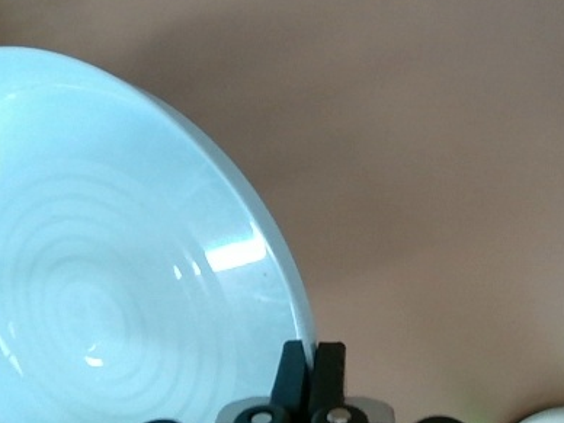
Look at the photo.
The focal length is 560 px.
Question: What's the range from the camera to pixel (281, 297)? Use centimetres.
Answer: 15.6 centimetres

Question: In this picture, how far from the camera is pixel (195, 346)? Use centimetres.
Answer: 17.7 centimetres

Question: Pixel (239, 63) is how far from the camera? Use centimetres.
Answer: 46.8 centimetres

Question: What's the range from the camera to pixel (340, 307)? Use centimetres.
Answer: 58.2 centimetres

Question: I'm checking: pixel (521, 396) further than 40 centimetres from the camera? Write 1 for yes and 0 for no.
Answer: 1

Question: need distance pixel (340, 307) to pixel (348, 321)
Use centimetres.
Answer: 2.0 centimetres

